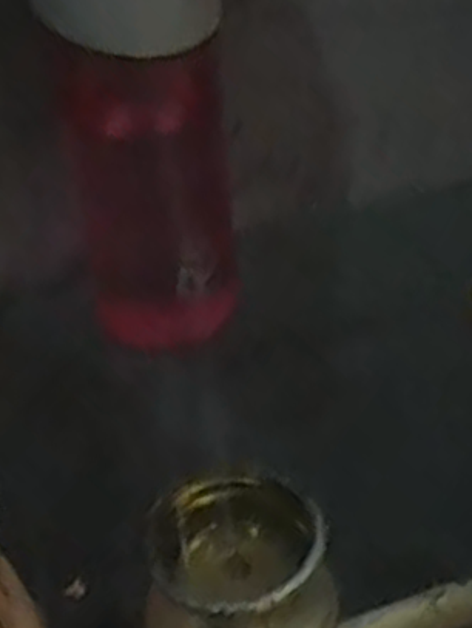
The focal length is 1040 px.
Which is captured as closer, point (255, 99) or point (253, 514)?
point (253, 514)

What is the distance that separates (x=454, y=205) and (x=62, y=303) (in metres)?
0.234

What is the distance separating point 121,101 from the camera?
45.9cm

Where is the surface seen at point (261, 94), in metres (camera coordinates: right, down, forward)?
(0.013, -0.106, 0.511)

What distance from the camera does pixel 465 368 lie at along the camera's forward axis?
2.131 ft

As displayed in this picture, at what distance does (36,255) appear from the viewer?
1.711 feet

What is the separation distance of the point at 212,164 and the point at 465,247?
0.215m

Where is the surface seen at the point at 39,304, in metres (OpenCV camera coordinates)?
(-0.096, -0.004, 0.523)

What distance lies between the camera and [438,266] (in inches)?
24.45

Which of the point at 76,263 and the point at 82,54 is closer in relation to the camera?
the point at 82,54

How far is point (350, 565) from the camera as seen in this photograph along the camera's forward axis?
26.49 inches

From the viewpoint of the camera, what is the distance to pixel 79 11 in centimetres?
42.2

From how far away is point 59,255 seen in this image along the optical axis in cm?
52.2

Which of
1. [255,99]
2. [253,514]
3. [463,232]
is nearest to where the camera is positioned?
[253,514]

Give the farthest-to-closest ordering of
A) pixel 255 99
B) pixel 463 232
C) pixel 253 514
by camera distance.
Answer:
pixel 463 232, pixel 255 99, pixel 253 514

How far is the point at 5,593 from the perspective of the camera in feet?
1.537

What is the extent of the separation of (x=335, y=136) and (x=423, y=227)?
3.48 inches

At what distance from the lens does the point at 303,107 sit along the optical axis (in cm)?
53.1

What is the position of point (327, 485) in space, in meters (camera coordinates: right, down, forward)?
(0.058, 0.108, 0.654)

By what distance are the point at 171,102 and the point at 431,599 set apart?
255 mm

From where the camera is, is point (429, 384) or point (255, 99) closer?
point (255, 99)

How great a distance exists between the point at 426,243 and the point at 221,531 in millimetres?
249

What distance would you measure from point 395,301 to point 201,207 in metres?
0.187
